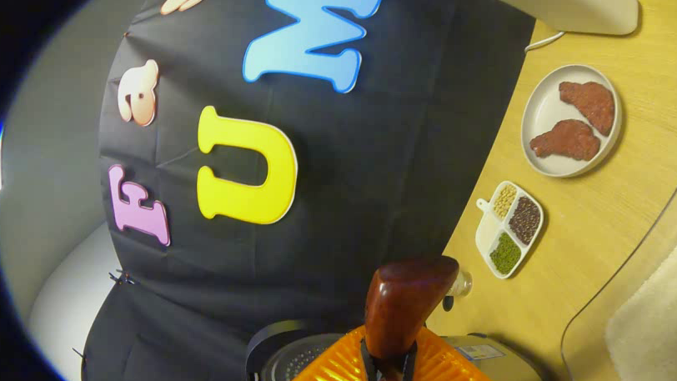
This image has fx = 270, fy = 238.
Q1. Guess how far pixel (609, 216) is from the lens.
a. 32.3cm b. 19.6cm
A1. b

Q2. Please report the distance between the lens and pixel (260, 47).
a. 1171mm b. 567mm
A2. b

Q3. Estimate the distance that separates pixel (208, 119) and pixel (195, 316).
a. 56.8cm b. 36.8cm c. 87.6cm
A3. c

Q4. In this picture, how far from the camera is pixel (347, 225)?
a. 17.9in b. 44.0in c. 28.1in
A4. c

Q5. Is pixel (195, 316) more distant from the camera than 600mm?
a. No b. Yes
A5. b

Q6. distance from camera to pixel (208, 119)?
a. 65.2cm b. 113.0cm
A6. a

